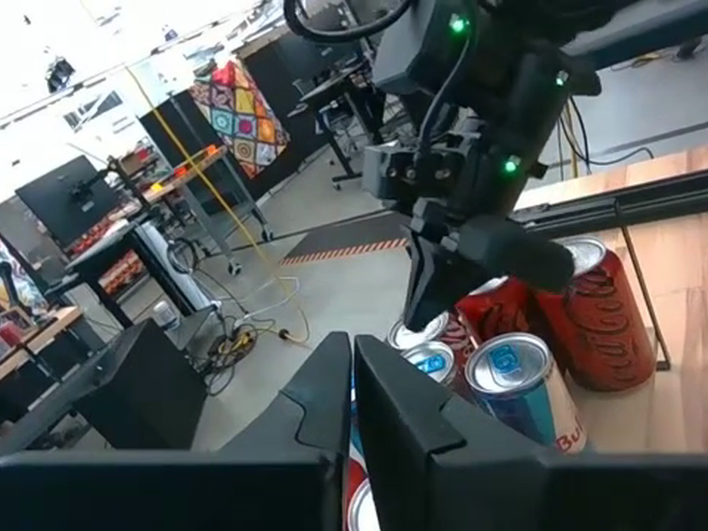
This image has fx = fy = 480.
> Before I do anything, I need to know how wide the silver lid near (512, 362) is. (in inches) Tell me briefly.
2.0 inches
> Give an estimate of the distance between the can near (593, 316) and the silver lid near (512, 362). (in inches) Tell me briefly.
Roughly 4.2 inches.
